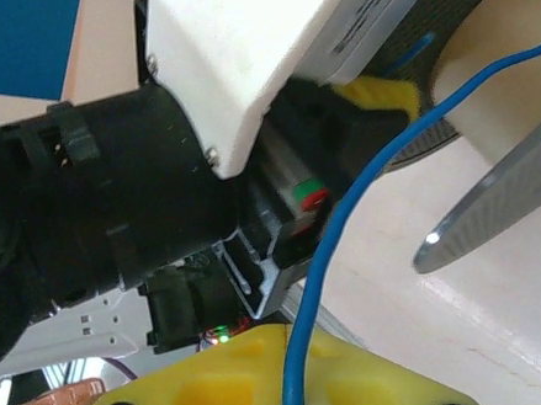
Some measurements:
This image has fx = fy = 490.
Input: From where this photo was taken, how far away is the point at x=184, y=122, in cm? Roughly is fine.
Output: The depth is 14 centimetres.
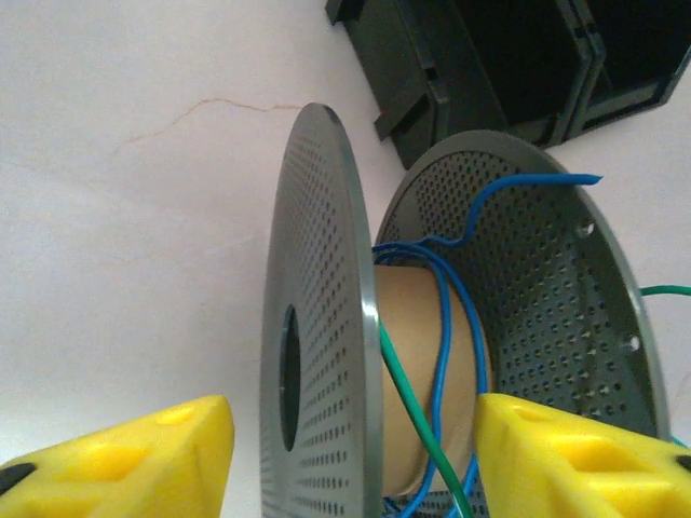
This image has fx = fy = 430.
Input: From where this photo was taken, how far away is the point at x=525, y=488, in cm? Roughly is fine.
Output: The depth is 7 centimetres.
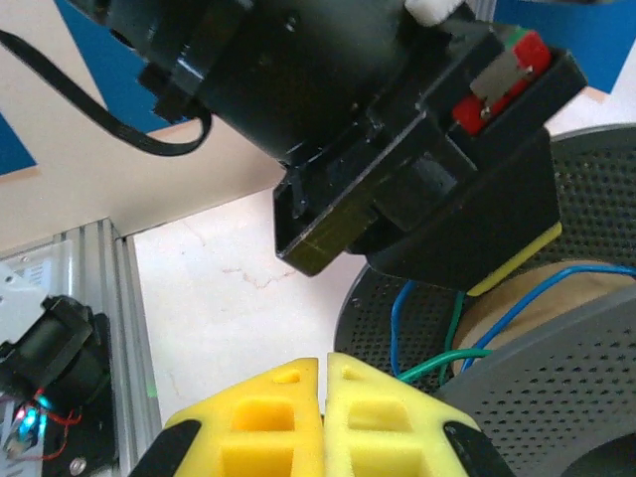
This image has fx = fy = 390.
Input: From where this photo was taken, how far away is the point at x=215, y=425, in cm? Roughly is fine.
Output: The depth is 6 centimetres.
